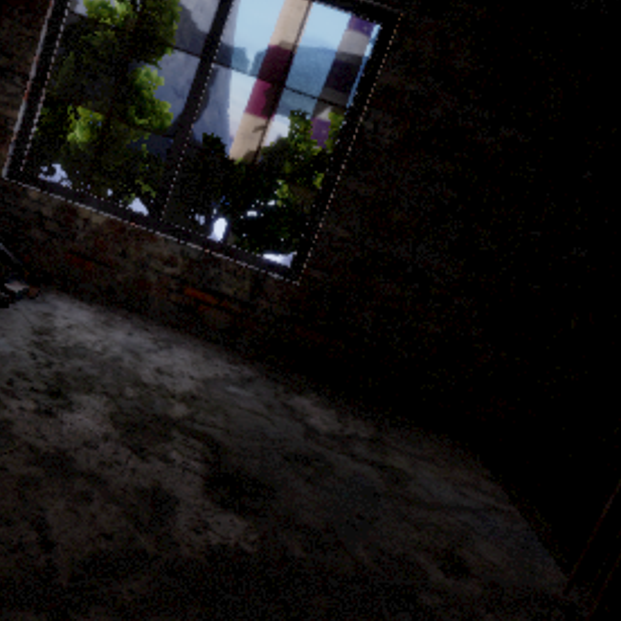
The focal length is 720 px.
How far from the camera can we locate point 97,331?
5.01 m

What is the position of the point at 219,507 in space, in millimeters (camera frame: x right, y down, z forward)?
(-431, 891, 3211)

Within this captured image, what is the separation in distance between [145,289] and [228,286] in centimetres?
70

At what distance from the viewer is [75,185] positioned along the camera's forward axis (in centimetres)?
2115

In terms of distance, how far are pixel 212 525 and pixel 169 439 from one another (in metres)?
0.78

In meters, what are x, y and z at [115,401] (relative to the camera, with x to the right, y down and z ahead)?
(-1.11, 0.52, 3.90)

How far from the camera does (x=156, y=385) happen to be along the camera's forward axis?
4.41 meters

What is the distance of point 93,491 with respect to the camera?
2880mm

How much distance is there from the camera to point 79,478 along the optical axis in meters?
2.94

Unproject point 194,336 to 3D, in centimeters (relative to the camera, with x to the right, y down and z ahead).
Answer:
(-100, 22, 593)

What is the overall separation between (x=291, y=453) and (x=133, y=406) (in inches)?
37.8

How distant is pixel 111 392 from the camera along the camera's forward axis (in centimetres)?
400

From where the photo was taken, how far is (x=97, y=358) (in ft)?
14.6

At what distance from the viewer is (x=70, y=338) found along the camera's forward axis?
4632 millimetres

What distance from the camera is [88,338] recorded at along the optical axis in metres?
4.78
